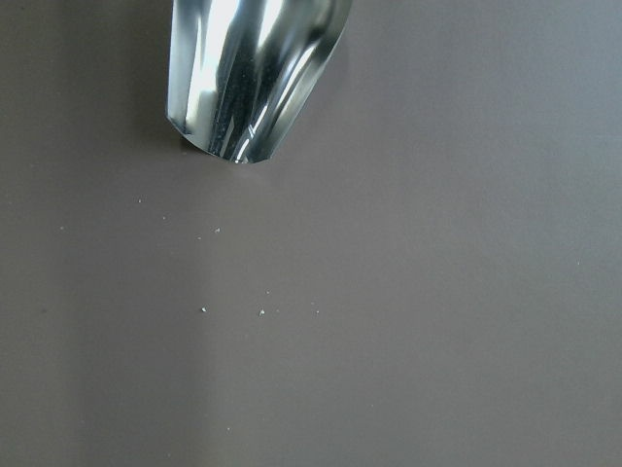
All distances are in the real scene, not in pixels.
<question>What is the distance between pixel (107, 382) and pixel (435, 252), measured point to point? Roughly is fine.</question>
<answer>approx. 24 cm</answer>
<question>the depth at pixel (435, 252)? Roughly is fine.</question>
<answer>approx. 30 cm</answer>
<question>i need the depth for pixel (7, 306)
Roughly is fine.</question>
<answer>approx. 30 cm</answer>
<question>Report the depth value at pixel (107, 382). Roughly is fine.</question>
<answer>approx. 30 cm</answer>
<question>Estimate the distance from the camera to pixel (577, 71). Roughly is fine.</question>
<answer>approx. 29 cm</answer>
<question>i need the depth for pixel (155, 221)
Roughly is fine.</question>
<answer>approx. 29 cm</answer>
